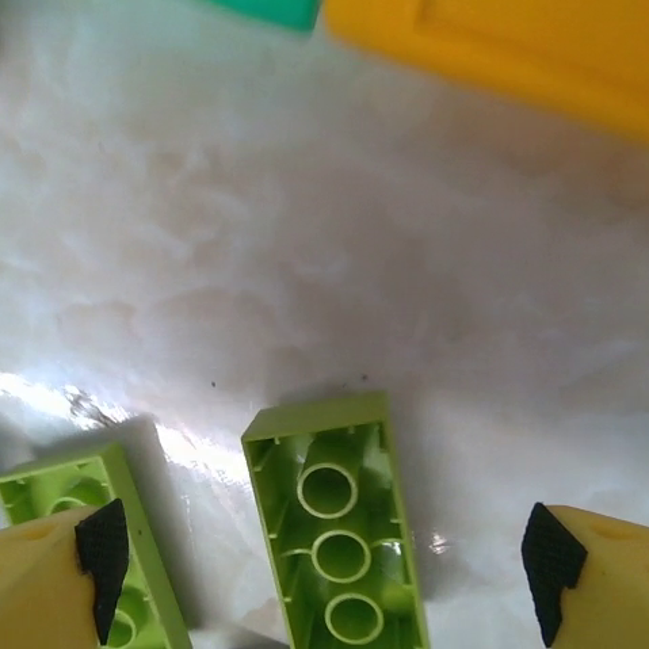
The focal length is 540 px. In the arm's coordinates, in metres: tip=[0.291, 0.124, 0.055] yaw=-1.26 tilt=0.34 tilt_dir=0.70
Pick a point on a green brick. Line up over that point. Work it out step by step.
Green brick: pixel (340, 542)
Going straight down, the gripper lands at: (337, 476)
Error right in the picture ≈ 0.001 m
Error up in the picture ≈ -0.018 m
Picture right, in the arm's axes = (cos(yaw), sin(yaw)) = (cos(-1.26), sin(-1.26)) = (0.306, -0.952)
Picture up, in the arm's axes = (-sin(yaw), cos(yaw)) = (0.952, 0.306)
Move = error right × picture right + error up × picture up = 0.001 × (0.306, -0.952) + (-0.018) × (0.952, 0.306) = (-0.017, -0.006) m
Goal = tip + move = (0.291, 0.124) + (-0.017, -0.006) = (0.274, 0.118) m
Distance to move = √((-0.017)² + (-0.006)²) = 0.018 m
Already lined up (within 0.02 m)? 0.018 < 0.02, so yes
